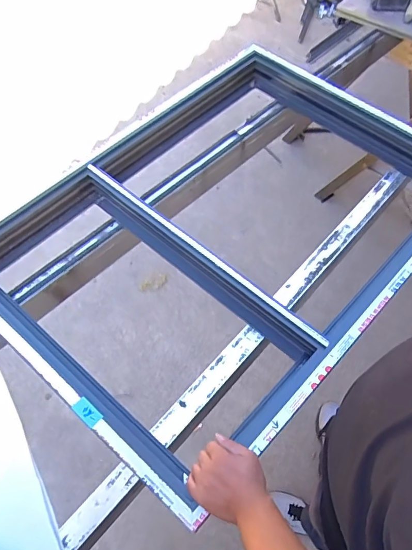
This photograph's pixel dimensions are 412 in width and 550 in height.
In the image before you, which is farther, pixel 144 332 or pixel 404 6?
pixel 144 332

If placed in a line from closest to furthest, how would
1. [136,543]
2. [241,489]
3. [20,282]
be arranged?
[241,489] → [20,282] → [136,543]

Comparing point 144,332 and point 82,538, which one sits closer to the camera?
point 82,538

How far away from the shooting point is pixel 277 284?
1712mm

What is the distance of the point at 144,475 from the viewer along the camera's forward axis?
58.8cm

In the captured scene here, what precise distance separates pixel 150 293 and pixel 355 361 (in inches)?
34.35

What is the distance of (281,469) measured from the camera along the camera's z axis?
4.328 ft

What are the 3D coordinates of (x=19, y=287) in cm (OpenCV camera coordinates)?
(-38.7, 3.1, 88.2)

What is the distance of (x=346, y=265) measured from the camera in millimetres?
1722

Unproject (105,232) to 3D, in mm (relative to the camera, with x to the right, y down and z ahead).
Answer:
(-220, -88, 946)

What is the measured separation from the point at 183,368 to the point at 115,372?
25.7 cm

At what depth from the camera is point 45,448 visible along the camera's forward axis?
1.369m

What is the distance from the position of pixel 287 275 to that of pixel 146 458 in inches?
46.90

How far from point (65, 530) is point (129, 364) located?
940mm

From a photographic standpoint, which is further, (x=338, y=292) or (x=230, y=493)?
(x=338, y=292)

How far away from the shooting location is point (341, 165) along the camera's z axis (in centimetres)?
182.9

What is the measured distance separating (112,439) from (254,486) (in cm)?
23.7

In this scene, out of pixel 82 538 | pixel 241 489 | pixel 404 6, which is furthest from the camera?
pixel 404 6

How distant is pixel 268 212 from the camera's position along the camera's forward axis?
1960mm

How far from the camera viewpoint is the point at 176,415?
71.1cm

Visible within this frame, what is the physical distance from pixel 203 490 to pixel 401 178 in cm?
84.3

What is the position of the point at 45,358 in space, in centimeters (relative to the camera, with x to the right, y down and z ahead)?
(-28.2, 15.1, 72.4)

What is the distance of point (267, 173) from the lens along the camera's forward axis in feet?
6.714
